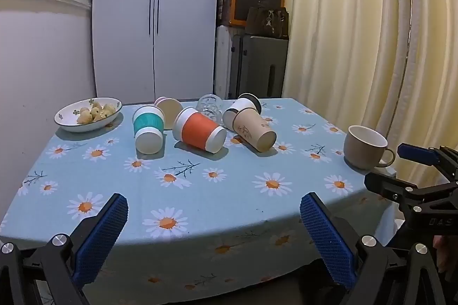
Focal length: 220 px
[request] depth check: moving the pink cup near [167, 106] to the blue daisy cloth near [214, 192], does it go closer to the camera or farther from it?
[reply] Closer.
[request] Toward which side of the frame must the tan paper cup near [255, 129] be moved to get to the pink cup near [167, 106]? Say left or right.
[reply] Left.
[request] In the robot's view, is the tan paper cup near [255, 129] wider than 90 millimeters?
[reply] No.
[request] In the photo, is the beige mug further right or further left than the black-and-white cup near [244, 105]?
[reply] Right.
[request] To get to the teal-sleeved cup near [146, 129], must the tan paper cup near [255, 129] move right or left in the picture?
[reply] Left.
[request] As the camera sees it, how much left or right, up or down, and forward or back does the orange-sleeved cup near [199, 130] need to travel to get to the blue daisy cloth near [214, 192]?
[reply] 30 millimeters right, 98 millimeters down, 81 millimeters back.
